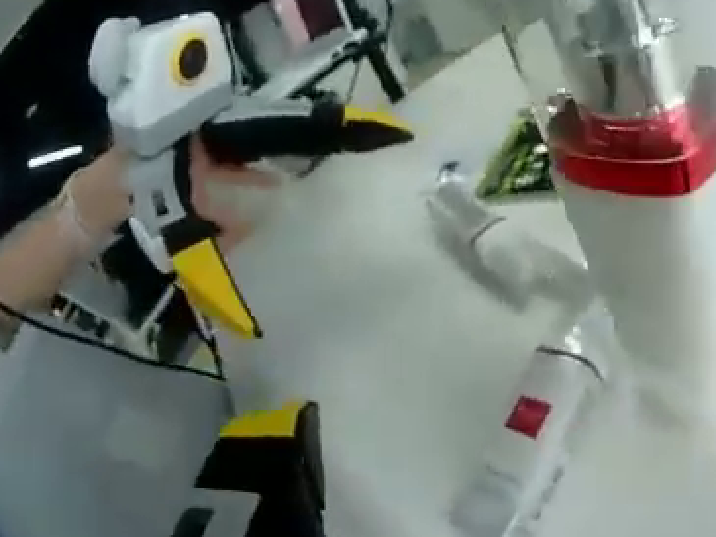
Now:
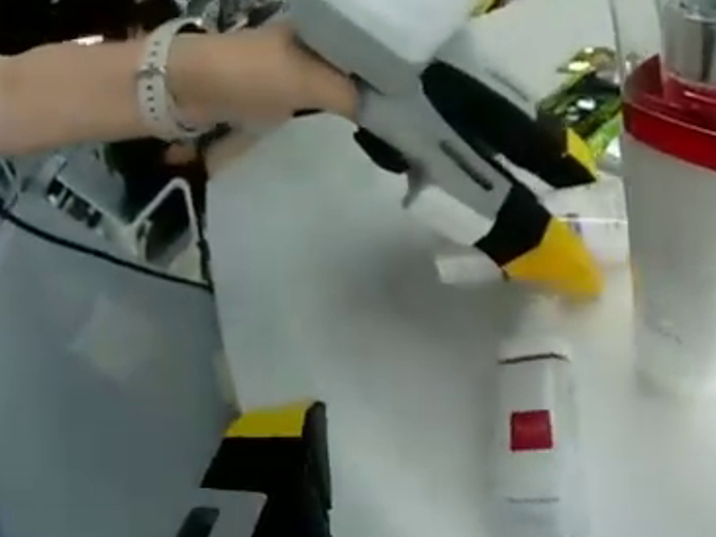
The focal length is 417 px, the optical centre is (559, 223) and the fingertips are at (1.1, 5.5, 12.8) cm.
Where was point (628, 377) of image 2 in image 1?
[633, 404]
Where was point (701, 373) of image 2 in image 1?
[696, 387]
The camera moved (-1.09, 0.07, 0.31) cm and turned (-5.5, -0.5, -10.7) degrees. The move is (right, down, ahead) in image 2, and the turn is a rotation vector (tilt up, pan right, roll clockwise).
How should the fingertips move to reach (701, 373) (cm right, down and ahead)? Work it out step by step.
In image 1: (696, 387)
Lens distortion: too large to triangulate
Estimated depth ≈ 13.8 cm
Right of the camera ≈ 5.1 cm
Down from the camera ≈ 5.4 cm
Offset = (right, down, depth) - fingertips = (5.1, 5.4, 13.8) - (1.1, 5.5, 12.8) = (4.0, -0.1, 1.0) cm
If I closed now, would that point be between the fingertips? maybe
